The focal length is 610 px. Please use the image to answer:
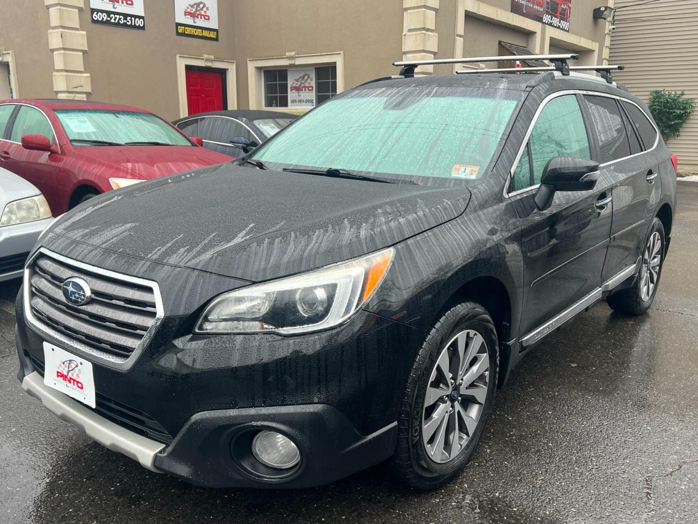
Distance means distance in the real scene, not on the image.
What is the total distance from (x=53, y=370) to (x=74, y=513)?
0.54m

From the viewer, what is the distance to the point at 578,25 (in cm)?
1686

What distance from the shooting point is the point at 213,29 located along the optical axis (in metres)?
13.4

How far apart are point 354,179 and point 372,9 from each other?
33.0 ft

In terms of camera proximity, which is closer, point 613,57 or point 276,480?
point 276,480

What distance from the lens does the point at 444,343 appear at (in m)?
2.21

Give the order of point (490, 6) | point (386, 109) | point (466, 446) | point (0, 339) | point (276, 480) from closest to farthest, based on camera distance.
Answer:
1. point (276, 480)
2. point (466, 446)
3. point (386, 109)
4. point (0, 339)
5. point (490, 6)

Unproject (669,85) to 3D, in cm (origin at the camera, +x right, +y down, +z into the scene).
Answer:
(973, -535, 1838)

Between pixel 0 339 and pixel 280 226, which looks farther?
pixel 0 339

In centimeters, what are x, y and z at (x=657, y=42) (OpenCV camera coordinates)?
(940, -667, 1844)

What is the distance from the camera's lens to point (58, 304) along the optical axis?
2.21m

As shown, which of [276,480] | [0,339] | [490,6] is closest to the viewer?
[276,480]

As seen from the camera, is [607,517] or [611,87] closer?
[607,517]

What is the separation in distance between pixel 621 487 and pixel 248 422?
1.60 metres

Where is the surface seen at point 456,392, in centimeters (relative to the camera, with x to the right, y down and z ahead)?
(42, 51, 238)

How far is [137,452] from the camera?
1970 mm

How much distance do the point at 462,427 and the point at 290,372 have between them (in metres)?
0.95

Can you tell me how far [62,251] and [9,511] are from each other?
3.23 feet

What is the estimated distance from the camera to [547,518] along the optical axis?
2270 millimetres

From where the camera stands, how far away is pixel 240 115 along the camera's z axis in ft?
27.0

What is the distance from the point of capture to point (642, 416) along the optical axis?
309 cm

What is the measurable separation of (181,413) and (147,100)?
11776 mm

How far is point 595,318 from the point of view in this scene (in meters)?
4.60
